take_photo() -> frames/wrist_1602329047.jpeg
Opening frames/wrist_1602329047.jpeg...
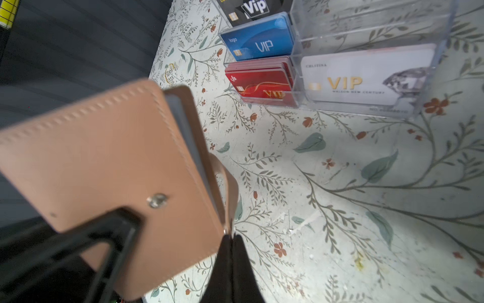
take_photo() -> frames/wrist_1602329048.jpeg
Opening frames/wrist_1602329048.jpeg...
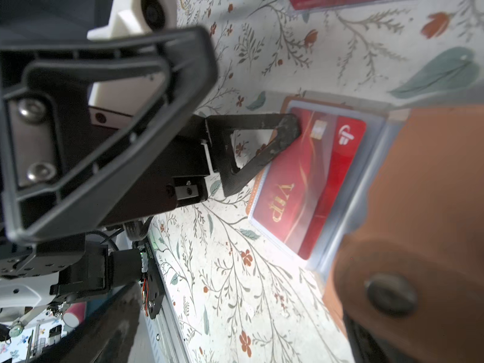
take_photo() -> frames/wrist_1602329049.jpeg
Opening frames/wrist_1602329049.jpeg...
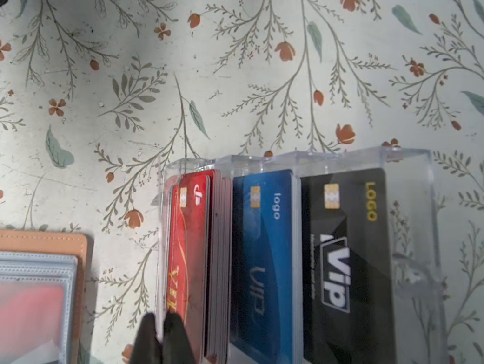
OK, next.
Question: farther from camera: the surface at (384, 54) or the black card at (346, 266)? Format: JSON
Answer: {"answer": "surface at (384, 54)"}

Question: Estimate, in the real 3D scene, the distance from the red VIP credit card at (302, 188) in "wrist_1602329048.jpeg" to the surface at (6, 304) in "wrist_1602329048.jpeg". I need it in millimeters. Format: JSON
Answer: {"answer_mm": 402}

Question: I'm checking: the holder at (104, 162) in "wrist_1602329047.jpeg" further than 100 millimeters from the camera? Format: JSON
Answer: {"answer": false}

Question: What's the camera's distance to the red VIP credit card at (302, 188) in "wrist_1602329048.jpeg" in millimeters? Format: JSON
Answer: {"answer_mm": 139}

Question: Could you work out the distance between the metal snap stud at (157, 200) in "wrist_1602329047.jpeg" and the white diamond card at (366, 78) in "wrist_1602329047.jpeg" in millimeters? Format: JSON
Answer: {"answer_mm": 175}

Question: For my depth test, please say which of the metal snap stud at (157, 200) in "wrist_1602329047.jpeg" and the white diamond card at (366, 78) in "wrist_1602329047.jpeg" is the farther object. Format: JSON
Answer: {"answer": "white diamond card"}

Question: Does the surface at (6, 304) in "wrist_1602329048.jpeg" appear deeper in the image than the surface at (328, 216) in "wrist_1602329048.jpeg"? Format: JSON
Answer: {"answer": true}

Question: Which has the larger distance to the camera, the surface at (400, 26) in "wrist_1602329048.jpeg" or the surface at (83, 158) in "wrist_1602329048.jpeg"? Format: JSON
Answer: {"answer": "surface at (400, 26) in \"wrist_1602329048.jpeg\""}

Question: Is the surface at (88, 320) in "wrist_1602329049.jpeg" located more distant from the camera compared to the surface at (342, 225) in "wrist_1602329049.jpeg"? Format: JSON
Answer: {"answer": true}

